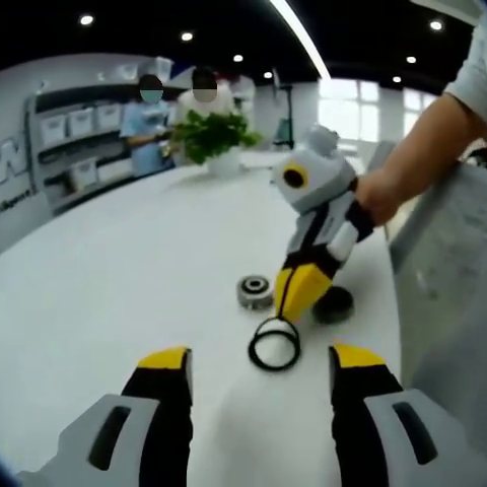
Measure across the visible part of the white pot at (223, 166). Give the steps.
True span ≈ 14.3 cm
Opposite edges: (209, 172), (240, 158)
Apparent span = √((240 − 209)² + (172 − 158)²) = 34 px
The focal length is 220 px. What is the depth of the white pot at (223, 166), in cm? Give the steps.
Depth = focal length × true span ÷ apparent span = 220 × 14.3 ÷ 34 = 92.5 cm
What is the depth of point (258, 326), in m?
0.21
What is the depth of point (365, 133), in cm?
389.6
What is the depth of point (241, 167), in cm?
105.7
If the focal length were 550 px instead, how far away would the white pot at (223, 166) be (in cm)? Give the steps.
Depth = focal length × true span ÷ apparent span = 550 × 14.3 ÷ 34 = 231.3 cm
